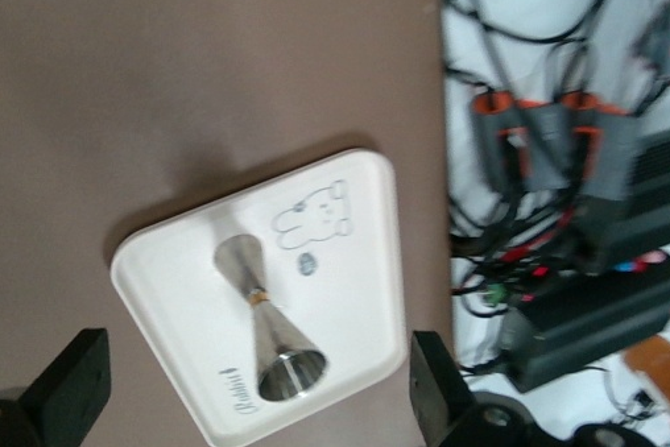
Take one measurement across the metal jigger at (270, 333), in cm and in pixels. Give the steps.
Real size ~ 12.2 cm
Edge pixels: (224, 241), (300, 392)
Size in pixels = sqrt((300 - 224)**2 + (392 - 241)**2) = 169 px
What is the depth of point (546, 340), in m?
0.568
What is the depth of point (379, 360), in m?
0.553
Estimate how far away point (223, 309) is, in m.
0.422
